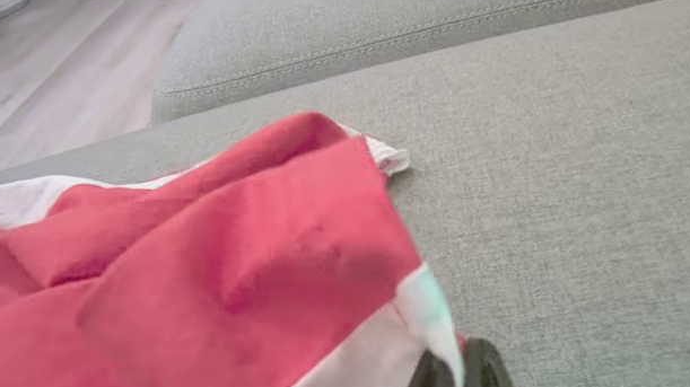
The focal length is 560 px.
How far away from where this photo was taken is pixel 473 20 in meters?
0.491

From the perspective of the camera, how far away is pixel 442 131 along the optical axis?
0.253m

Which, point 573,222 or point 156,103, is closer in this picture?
point 573,222

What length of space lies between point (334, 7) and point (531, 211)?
402 mm

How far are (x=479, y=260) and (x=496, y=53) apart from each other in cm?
15.3

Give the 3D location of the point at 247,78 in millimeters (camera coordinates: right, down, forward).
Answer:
(-82, -97, 547)

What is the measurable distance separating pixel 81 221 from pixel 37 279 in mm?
24

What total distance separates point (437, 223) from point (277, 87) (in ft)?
1.192

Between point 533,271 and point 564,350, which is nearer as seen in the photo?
point 564,350

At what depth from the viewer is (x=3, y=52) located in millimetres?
2522

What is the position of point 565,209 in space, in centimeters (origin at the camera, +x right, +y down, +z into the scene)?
(7.7, 0.4, 18.9)

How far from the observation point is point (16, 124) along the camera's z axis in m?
1.782

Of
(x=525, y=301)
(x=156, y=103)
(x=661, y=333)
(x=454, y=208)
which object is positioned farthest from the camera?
(x=156, y=103)

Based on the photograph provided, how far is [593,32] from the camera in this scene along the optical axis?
29.1 cm

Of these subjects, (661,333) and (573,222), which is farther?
(573,222)

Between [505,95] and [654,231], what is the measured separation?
0.113 m

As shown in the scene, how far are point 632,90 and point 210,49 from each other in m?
0.429

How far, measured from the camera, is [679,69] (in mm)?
240

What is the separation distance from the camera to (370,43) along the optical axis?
0.515m

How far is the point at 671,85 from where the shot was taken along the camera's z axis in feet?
0.759

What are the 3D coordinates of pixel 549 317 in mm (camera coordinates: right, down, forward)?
(60, 36, 155)

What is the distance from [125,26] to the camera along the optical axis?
226.5 centimetres

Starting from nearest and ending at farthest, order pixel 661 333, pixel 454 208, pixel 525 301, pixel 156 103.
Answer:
pixel 661 333
pixel 525 301
pixel 454 208
pixel 156 103
